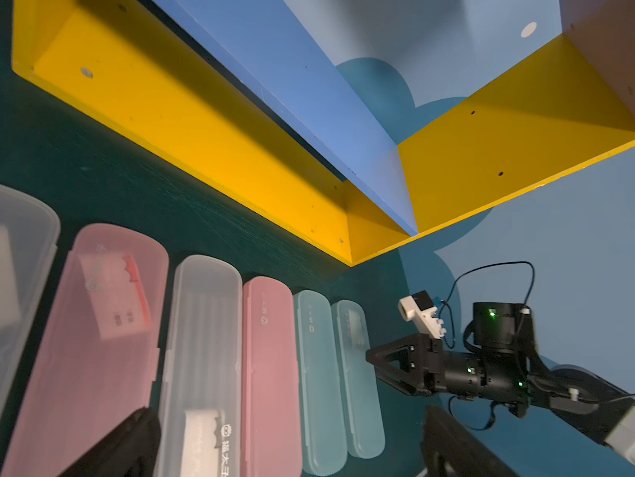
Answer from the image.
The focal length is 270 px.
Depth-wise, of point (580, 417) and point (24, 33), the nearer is point (24, 33).
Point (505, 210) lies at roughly 72 centimeters from the camera.
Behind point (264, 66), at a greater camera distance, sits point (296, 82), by 4 centimeters.
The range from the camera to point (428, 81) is 65 centimeters.
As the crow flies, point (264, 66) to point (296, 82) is 5 centimeters.
